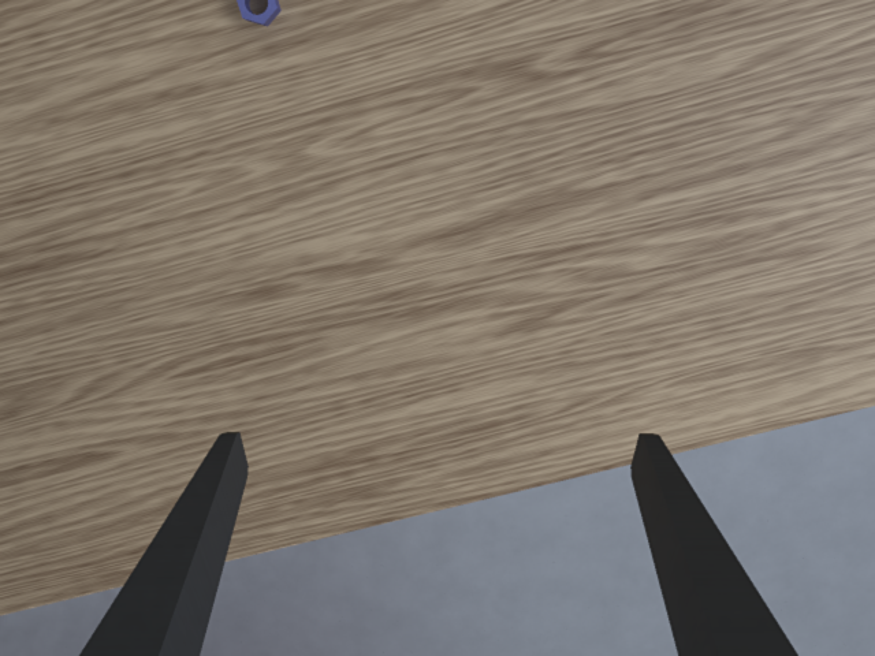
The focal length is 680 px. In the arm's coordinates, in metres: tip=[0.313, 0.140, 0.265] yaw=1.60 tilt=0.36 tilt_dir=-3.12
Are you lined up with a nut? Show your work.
Nut: pixel (260, 18)
Going straight down, the gripper lands at: (437, 260)
Offset right in the image: about -0.078 m
Offset up in the image: about 0.108 m
Image right, in the arm's axes = (cos(yaw), sin(yaw)) = (cos(1.60), sin(1.60)) = (-0.029, 1.000)
Image up, in the arm's axes = (-sin(yaw), cos(yaw)) = (-1.000, -0.029)
Move = offset right * image right + offset up * image up = -0.078 * (-0.029, 1.000) + 0.108 * (-1.000, -0.029) = (-0.106, -0.081) m
Goal = tip + move = (0.313, 0.140) + (-0.106, -0.081) = (0.207, 0.059) m
Distance to move = sqrt((-0.106)^2 + (-0.081)^2) = 0.133 m
Lined up (within 0.02 m)? 0.133 >= 0.02, so no
